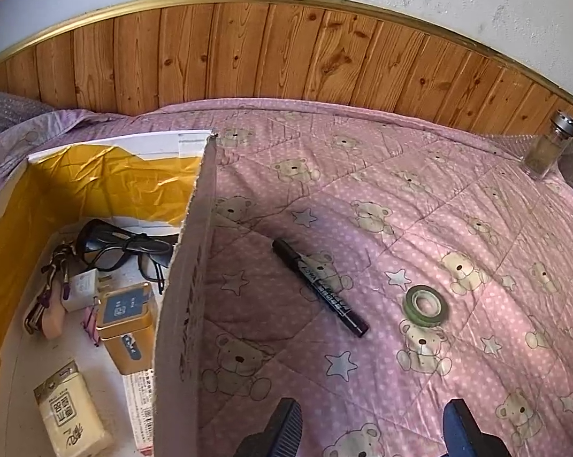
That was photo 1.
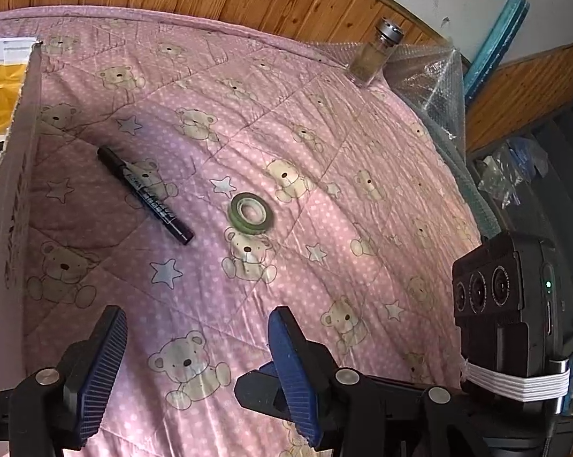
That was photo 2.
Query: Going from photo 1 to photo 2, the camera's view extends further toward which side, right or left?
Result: Right
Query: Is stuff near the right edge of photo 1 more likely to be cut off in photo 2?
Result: No
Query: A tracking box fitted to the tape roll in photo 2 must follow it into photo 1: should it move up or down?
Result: Down
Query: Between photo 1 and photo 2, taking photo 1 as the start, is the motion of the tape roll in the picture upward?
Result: Yes
